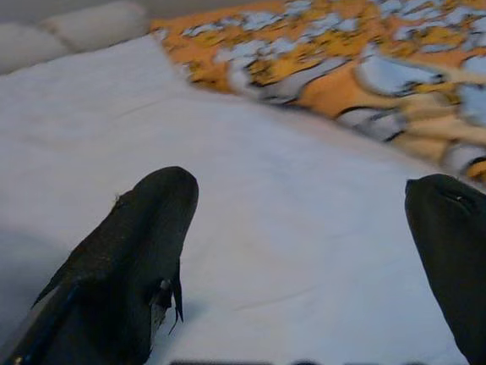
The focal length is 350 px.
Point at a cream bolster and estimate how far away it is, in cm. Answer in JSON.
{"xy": [95, 28], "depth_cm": 97.9}
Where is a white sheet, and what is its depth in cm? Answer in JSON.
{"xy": [301, 263], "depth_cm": 31.5}
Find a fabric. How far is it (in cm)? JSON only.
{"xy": [431, 72], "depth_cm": 50.3}
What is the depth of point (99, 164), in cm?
48.7
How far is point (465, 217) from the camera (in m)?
0.073
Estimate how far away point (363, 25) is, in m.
0.830
